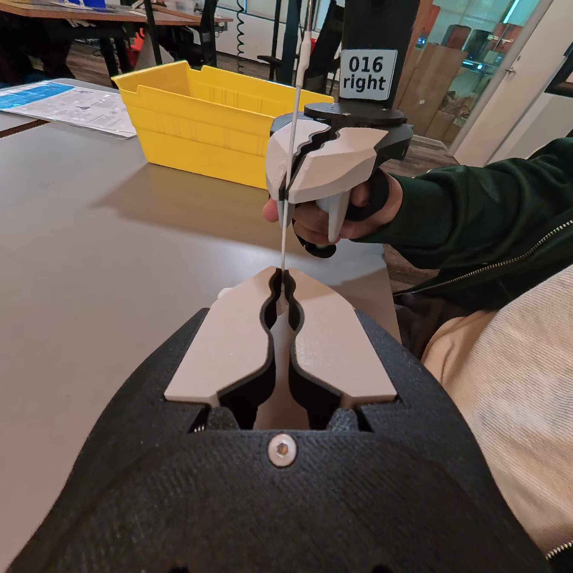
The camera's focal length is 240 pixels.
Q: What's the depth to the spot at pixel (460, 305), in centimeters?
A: 35.1cm
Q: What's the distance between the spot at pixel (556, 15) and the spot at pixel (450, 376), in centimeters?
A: 396.1cm
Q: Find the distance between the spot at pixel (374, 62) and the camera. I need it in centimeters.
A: 17.0cm
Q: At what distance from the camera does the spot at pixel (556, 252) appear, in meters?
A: 0.232m
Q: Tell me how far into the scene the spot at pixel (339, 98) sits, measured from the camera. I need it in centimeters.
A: 20.0cm
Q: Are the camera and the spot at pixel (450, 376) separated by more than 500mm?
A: Nope
